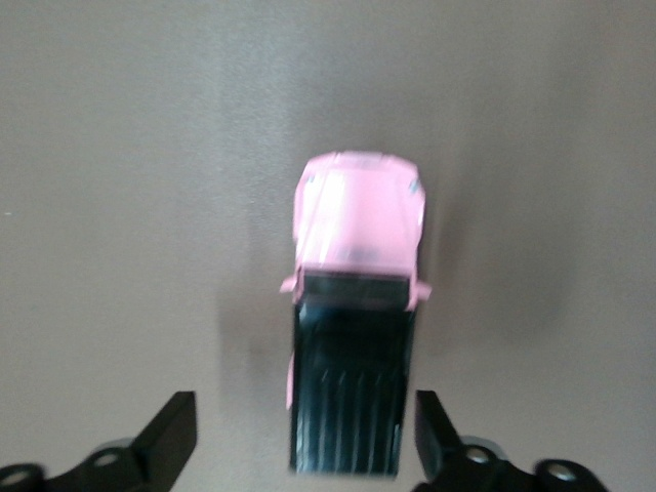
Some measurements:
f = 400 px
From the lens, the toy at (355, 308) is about 5.6 in away.
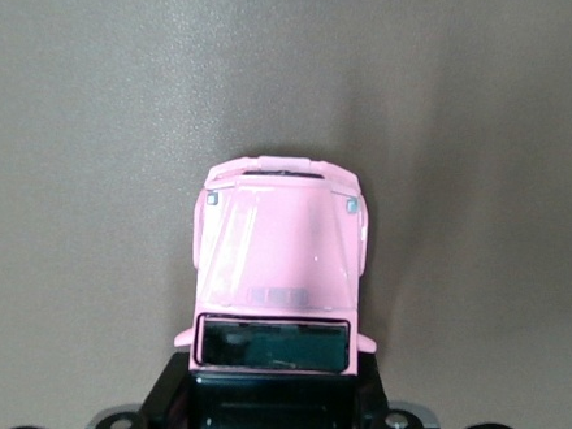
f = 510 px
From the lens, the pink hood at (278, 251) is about 5.4 in away.
